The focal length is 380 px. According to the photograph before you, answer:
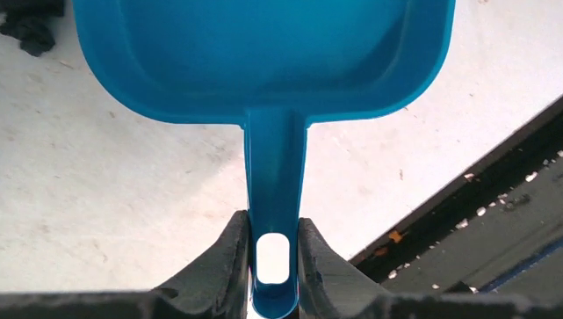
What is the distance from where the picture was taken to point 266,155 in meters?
0.127

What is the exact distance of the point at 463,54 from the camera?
0.610ft

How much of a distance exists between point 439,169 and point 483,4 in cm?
8.5

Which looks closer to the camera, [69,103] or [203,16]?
[203,16]

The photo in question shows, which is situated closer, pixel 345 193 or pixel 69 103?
pixel 69 103

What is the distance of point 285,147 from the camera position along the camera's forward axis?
0.416ft

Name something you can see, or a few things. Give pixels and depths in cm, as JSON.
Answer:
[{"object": "blue dustpan", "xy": [259, 37], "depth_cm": 13.2}]

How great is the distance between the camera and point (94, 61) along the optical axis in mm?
113

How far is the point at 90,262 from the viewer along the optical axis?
8.77 inches

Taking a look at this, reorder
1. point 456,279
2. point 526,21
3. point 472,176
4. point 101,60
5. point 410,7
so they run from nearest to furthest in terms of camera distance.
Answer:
point 101,60 < point 410,7 < point 526,21 < point 472,176 < point 456,279

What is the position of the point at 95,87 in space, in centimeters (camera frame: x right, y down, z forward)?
(-8.8, -3.4, 18.0)

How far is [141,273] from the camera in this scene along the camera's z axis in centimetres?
22.9

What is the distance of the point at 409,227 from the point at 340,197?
0.056 m

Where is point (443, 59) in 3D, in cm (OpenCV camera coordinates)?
(5.4, -3.3, 12.7)

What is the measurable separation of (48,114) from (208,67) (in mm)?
103

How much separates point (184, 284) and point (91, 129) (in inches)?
5.47

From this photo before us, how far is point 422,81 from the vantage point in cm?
12.7

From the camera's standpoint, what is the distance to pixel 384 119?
19.7 centimetres
